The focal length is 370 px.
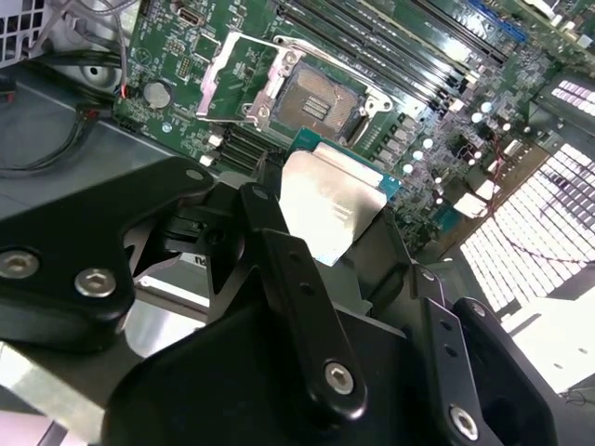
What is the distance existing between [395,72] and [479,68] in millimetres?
61

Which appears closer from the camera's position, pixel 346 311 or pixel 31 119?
pixel 346 311

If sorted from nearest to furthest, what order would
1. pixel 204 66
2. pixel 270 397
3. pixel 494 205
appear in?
pixel 270 397 → pixel 204 66 → pixel 494 205

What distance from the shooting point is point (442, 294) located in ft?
0.369

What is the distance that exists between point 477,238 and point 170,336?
31.2cm

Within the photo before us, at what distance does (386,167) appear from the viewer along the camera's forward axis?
31.7cm

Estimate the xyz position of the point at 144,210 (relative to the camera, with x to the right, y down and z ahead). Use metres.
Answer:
(-0.035, -0.002, 0.084)

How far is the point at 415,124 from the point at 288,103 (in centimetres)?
10.3

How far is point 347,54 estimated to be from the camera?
0.265 metres

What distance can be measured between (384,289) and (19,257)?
10.2cm

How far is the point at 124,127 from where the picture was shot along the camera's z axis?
0.302 m

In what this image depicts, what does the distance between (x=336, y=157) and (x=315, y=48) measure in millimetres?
161

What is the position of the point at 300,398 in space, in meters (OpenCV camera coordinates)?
(0.001, 0.029, 0.060)

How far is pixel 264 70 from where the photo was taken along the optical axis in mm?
275

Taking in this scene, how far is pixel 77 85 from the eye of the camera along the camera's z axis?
0.984 ft

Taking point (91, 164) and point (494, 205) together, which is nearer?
point (91, 164)

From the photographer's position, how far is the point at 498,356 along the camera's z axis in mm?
96

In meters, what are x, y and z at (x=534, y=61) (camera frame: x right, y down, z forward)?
(0.174, -0.116, 0.266)

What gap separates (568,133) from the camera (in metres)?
0.261

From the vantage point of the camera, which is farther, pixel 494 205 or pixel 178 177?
pixel 494 205

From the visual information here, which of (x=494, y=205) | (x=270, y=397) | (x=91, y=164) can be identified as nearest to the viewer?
(x=270, y=397)

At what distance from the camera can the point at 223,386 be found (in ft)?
0.197

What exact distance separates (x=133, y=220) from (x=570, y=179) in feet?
0.915
